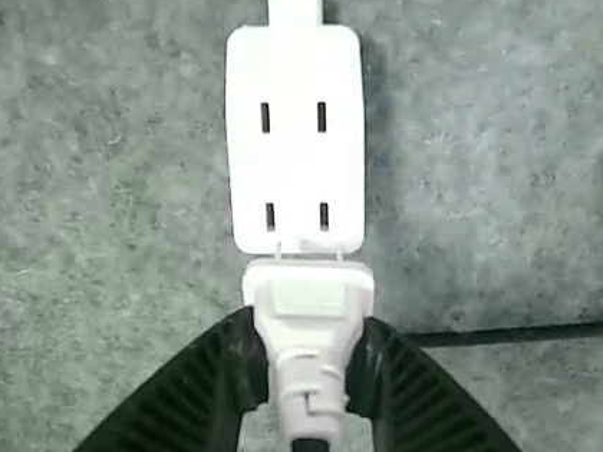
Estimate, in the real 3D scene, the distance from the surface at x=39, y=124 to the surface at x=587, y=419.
It comes to 0.177 meters.
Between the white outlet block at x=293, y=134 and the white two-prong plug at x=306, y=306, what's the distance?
Somewhere around 0.039 meters.
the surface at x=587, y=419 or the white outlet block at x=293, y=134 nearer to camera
The white outlet block at x=293, y=134.
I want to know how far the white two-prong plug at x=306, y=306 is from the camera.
It's roughly 0.123 meters from the lens.
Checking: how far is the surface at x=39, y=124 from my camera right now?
Looks like 0.168 meters.
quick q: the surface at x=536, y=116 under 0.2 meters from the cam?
Yes.
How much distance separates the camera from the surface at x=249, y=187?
Depth: 0.143 meters.
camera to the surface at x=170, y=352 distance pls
The depth is 0.196 meters.
